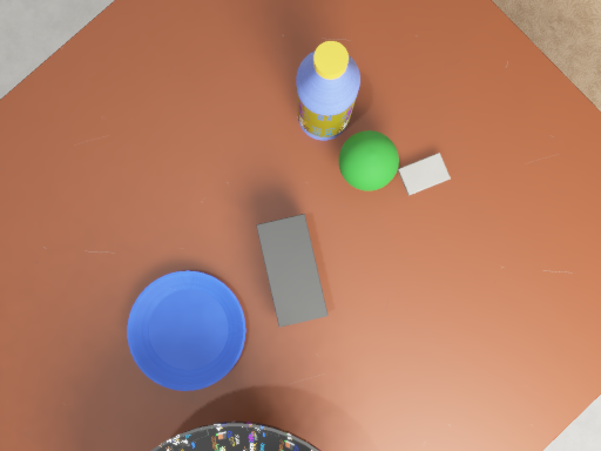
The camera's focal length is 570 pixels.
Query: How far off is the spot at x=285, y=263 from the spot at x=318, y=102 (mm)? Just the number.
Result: 175
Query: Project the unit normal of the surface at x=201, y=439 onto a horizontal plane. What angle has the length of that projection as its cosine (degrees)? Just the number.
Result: 28
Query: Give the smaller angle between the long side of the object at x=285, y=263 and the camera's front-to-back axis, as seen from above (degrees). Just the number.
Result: 10
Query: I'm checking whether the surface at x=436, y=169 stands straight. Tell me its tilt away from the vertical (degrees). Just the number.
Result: 90
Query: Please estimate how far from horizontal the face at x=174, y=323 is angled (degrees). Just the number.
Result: 0
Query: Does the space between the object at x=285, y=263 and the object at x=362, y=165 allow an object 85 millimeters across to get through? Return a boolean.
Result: false
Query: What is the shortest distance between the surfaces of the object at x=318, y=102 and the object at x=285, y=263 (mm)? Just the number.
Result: 93
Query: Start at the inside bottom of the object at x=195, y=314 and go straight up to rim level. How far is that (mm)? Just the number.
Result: 12
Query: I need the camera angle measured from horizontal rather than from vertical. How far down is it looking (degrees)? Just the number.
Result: 85
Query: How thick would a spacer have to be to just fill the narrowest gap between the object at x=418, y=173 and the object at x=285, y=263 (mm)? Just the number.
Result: 121
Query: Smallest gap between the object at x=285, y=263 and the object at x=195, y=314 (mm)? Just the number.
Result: 37
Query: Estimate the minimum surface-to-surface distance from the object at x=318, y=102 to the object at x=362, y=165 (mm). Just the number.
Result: 14
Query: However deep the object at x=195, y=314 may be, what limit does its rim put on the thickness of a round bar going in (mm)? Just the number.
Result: 127
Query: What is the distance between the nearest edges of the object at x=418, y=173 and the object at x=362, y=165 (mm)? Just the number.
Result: 12
